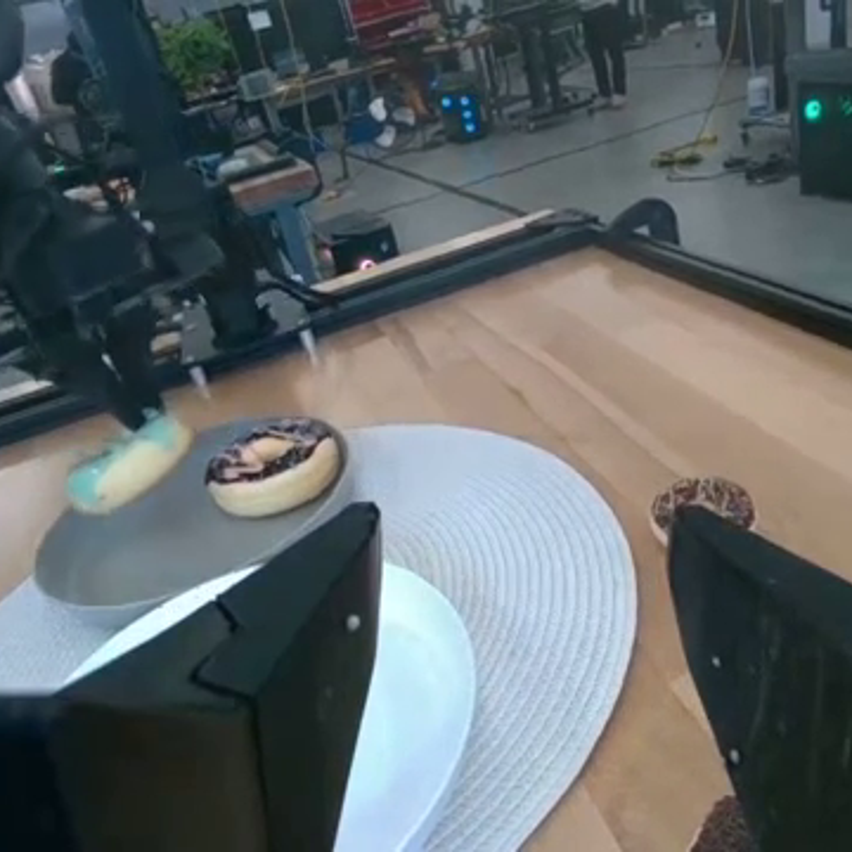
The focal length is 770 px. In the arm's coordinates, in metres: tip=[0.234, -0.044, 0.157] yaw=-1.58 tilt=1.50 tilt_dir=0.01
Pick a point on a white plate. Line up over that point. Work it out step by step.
White plate: at (422, 696)
Where the gripper would land: below the picture
Gap right in the picture ≈ -0.065 m
Gap up in the picture ≈ 0.139 m
Picture right, in the arm's axes = (cos(yaw), sin(yaw)) = (cos(-1.58), sin(-1.58)) = (-0.009, -1.000)
Picture up, in the arm's axes = (-sin(yaw), cos(yaw)) = (1.000, -0.009)
Move = gap right * picture right + gap up * picture up = -0.065 * (-0.009, -1.000) + 0.139 * (1.000, -0.009) = (0.140, 0.064) m
New position = tip + move = (0.234, -0.044) + (0.140, 0.064) = (0.374, 0.020) m
Length of the move = sqrt(0.140^2 + 0.064^2) = 0.154 m
Lined up to begin with (within 0.02 m)? 0.154 >= 0.02, so no
